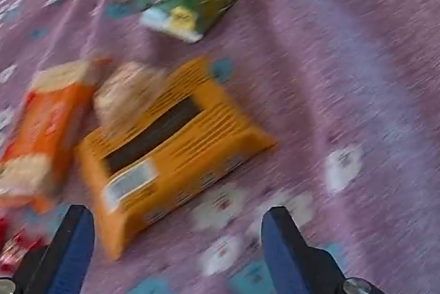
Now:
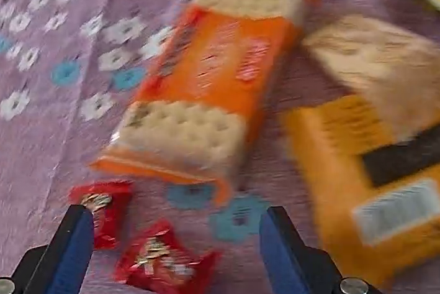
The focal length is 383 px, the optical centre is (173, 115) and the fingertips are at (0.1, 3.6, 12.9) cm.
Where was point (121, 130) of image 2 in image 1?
out of view
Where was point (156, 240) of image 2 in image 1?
[12, 241]
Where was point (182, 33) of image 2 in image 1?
[22, 113]
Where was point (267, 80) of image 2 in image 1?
[65, 128]
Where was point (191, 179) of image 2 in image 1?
[26, 201]
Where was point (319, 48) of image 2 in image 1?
[97, 95]
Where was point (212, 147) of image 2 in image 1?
[31, 179]
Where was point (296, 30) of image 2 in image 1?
[89, 88]
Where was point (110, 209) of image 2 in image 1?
out of view
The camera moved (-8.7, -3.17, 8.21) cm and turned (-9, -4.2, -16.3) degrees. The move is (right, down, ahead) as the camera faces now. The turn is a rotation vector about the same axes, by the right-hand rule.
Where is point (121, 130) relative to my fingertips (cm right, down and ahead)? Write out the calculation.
Same point in image 1: out of view, so can't triangulate
Estimated depth ≈ 16.7 cm
Right of the camera = (x - centre x) × depth / focal length = (121 - 173) × 16.7 / 383 = -2.3 cm
Down from the camera = (y - centre y) × depth / focal length = (130 - 115) × 16.7 / 383 = 0.7 cm
From the fingertips = (right, down, depth) - fingertips = (-2.3, 0.7, 16.7) - (0.1, 3.6, 12.9) = (-2.4, -2.9, 3.8) cm
Between the fingers? no
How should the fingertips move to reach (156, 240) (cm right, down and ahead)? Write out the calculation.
Same point in image 1: (12, 241)
Lens distortion: too large to triangulate
Estimated depth ≈ 13.7 cm
Right of the camera ≈ -0.7 cm
Down from the camera ≈ 4.6 cm
From the fingertips = (right, down, depth) - fingertips = (-0.7, 4.6, 13.7) - (0.1, 3.6, 12.9) = (-0.8, 1.0, 0.8) cm
Between the fingers? maybe
